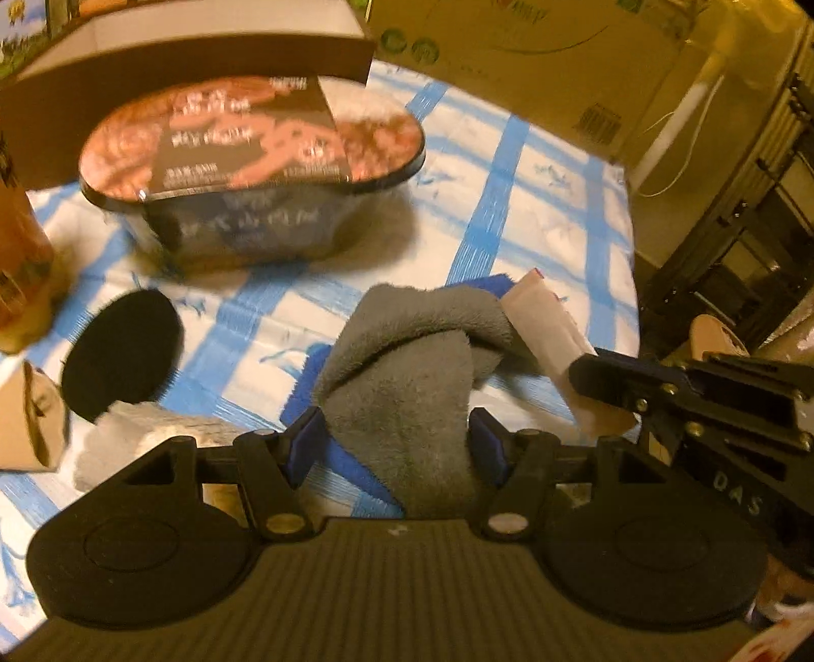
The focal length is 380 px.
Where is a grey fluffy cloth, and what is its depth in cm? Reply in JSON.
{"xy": [407, 366], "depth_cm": 15.9}
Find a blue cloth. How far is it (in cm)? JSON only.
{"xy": [351, 464], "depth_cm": 17.7}
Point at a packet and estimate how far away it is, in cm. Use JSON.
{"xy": [554, 346], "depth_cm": 16.3}
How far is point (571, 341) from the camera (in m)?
0.157
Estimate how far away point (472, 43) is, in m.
0.391
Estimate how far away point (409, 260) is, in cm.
26.5
